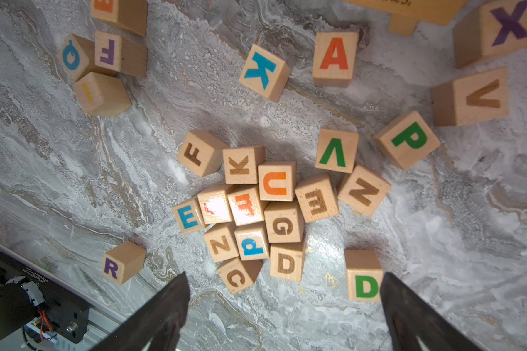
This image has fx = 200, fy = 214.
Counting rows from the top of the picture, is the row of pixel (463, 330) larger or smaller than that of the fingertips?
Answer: larger
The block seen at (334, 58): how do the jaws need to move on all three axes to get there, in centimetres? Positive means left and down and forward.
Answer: [-3.7, -9.3, +10.0]
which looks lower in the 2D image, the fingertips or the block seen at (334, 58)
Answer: the fingertips
